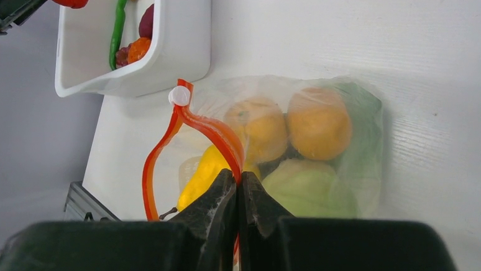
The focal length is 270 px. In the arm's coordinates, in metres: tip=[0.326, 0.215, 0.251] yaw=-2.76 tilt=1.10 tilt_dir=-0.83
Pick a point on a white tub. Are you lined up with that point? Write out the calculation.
White tub: pixel (166, 61)
Where the gripper would land if lowered straight down: (342, 173)
Offset right in the picture ≈ -0.222 m
Offset up in the picture ≈ 0.163 m
Picture right, in the arm's axes = (cos(yaw), sin(yaw)) = (cos(-2.76), sin(-2.76)) = (-0.928, -0.372)
Picture up, in the arm's axes = (-sin(yaw), cos(yaw)) = (0.372, -0.928)
Move = offset right * picture right + offset up * picture up = -0.222 * (-0.928, -0.372) + 0.163 * (0.372, -0.928) = (0.267, -0.069) m
Goal = tip + move = (0.326, 0.215) + (0.267, -0.069) = (0.593, 0.146) m
Distance to move = sqrt(0.267^2 + (-0.069)^2) = 0.276 m
Lined up (within 0.02 m)? 0.276 >= 0.02, so no
